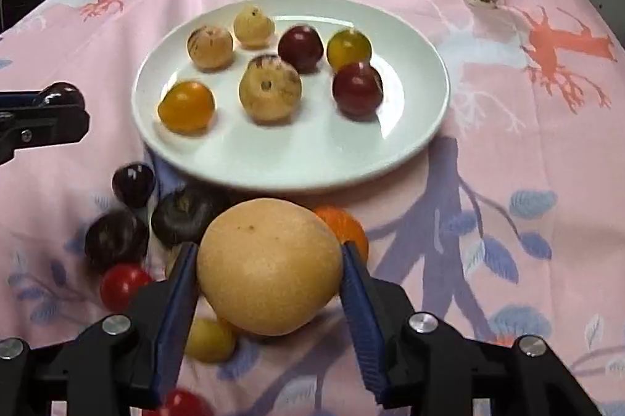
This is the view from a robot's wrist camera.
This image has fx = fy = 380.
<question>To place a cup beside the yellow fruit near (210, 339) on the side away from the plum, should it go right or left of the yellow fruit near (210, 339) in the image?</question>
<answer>right</answer>
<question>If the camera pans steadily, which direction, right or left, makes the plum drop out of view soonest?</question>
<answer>right</answer>
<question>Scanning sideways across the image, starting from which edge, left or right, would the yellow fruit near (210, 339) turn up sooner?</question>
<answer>left</answer>
